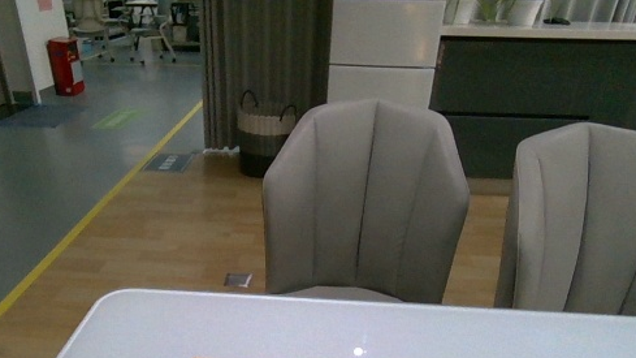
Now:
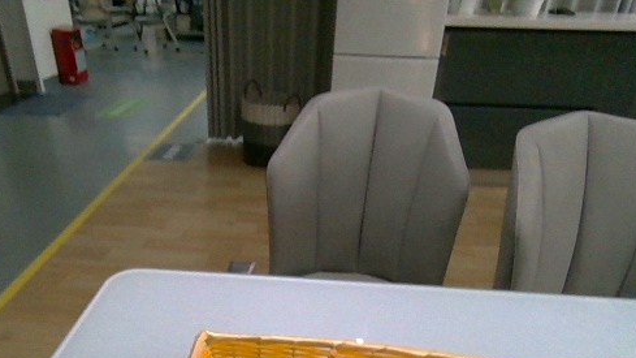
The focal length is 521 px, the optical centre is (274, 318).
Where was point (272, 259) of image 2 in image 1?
[268, 273]
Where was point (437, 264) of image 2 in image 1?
[437, 277]
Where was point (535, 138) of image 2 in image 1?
[535, 150]
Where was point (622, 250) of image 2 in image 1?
[626, 264]
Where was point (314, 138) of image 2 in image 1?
[310, 152]
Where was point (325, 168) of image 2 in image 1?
[322, 182]
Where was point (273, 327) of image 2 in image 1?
[269, 350]
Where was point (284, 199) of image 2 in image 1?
[280, 214]
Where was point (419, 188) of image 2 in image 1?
[418, 201]
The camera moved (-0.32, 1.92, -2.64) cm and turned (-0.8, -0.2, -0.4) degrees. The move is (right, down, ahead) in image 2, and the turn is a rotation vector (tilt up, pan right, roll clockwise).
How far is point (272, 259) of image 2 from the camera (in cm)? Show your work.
Match in image 1: (268, 273)
Lens distortion: small
Without the rotation = (268, 273) rotated by (0.8, 0.2, 0.4) degrees = (270, 266)
Disparity in y = 266 − 259 = 7 px, too small to triangulate
Depth by eye ≈ 109.4 cm
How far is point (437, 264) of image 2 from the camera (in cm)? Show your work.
Match in image 1: (437, 277)
Lens distortion: small
Without the rotation = (437, 277) rotated by (0.8, 0.2, 0.4) degrees = (440, 271)
Disparity in y = 271 − 264 = 7 px, too small to triangulate
Depth by eye ≈ 103.6 cm
